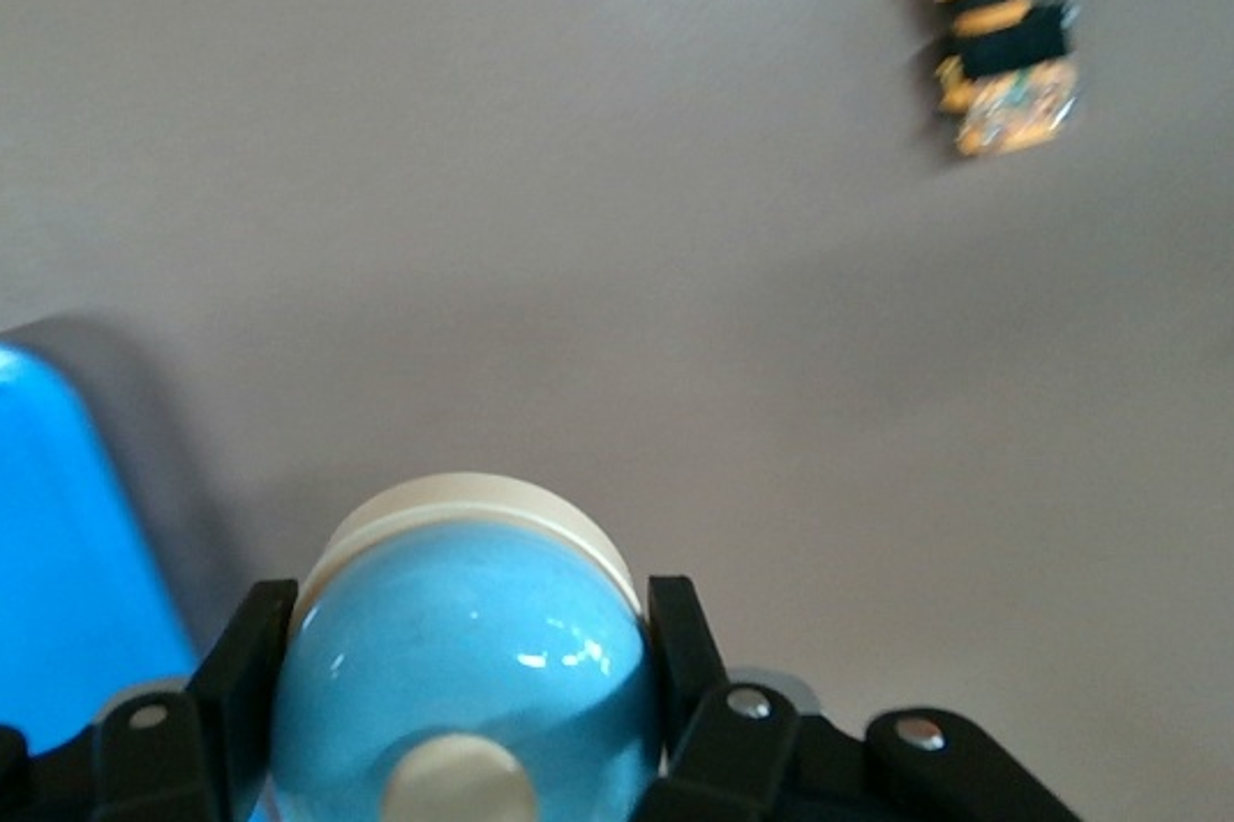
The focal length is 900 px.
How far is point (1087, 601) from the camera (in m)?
0.348
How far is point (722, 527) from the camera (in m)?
0.341
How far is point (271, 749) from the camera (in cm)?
12.8
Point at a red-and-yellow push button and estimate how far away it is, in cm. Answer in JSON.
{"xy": [990, 31], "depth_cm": 28.9}
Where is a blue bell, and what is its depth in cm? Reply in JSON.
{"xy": [461, 689], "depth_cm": 11.4}
